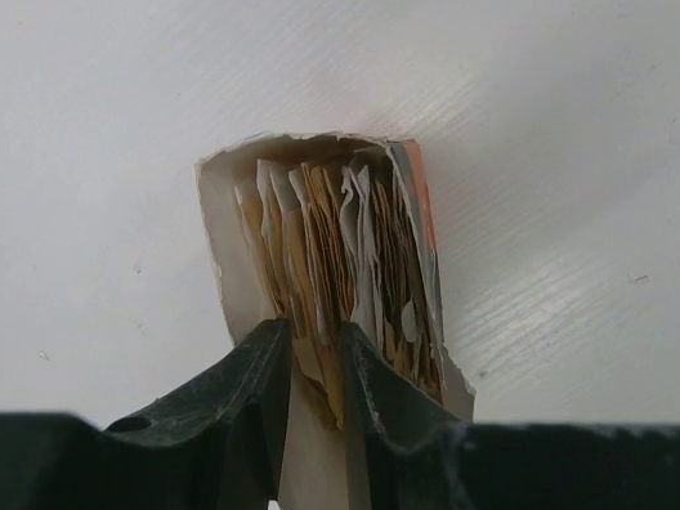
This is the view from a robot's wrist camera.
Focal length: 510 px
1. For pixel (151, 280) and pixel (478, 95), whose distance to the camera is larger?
pixel (151, 280)
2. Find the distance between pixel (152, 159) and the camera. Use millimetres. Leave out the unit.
277
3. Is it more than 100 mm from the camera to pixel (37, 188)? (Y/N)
Y
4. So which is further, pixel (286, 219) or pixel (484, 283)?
pixel (484, 283)
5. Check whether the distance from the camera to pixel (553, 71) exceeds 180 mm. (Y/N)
Y
